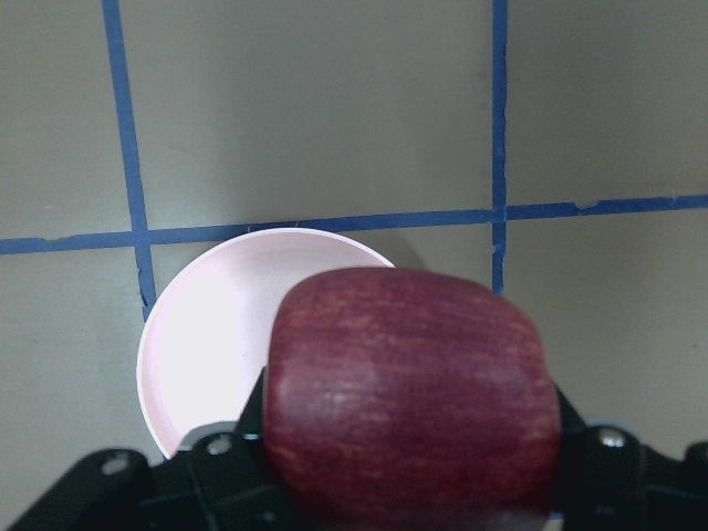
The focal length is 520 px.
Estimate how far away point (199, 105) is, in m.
0.328
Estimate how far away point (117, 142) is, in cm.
32.8
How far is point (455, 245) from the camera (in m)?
0.359
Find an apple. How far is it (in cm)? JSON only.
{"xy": [412, 417], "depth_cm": 10.6}
